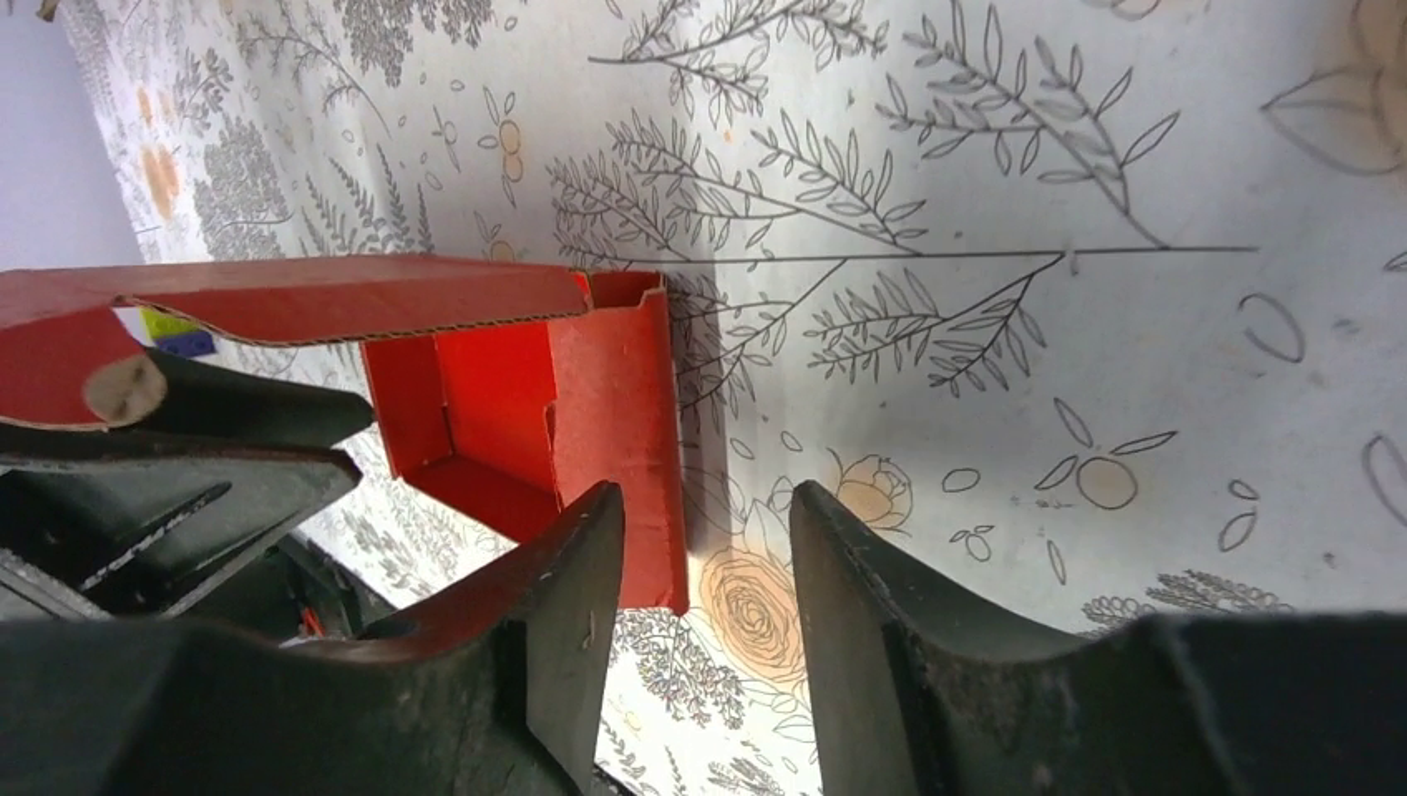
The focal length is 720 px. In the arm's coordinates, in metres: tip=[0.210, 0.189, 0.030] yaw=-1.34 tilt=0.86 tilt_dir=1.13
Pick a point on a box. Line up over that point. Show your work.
Box: at (520, 368)
Going straight down, the gripper lands at: (780, 455)
Error right in the picture: about -0.101 m
Error up in the picture: about -0.001 m
Picture right, in the arm's axes = (cos(yaw), sin(yaw)) = (cos(-1.34), sin(-1.34)) = (0.229, -0.973)
Picture up, in the arm's axes = (-sin(yaw), cos(yaw)) = (0.973, 0.229)
Move = error right * picture right + error up * picture up = -0.101 * (0.229, -0.973) + (-0.001) * (0.973, 0.229) = (-0.024, 0.098) m
Goal = tip + move = (0.210, 0.189) + (-0.024, 0.098) = (0.186, 0.287) m
Distance to move = sqrt((-0.024)^2 + 0.098^2) = 0.101 m
Lined up before moving (within 0.02 m)? 0.101 >= 0.02, so no
